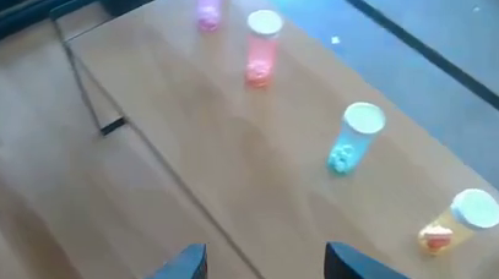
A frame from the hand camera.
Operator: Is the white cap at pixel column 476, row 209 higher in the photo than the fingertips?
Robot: Yes
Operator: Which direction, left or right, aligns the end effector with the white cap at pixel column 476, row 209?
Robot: Right
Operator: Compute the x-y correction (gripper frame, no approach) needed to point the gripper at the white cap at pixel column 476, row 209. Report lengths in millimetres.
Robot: 137 mm to the right and 40 mm down
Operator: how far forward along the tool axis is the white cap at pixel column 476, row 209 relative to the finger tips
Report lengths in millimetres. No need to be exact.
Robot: 127 mm
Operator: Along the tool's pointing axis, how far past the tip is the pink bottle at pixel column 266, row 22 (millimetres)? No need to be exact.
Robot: 242 mm
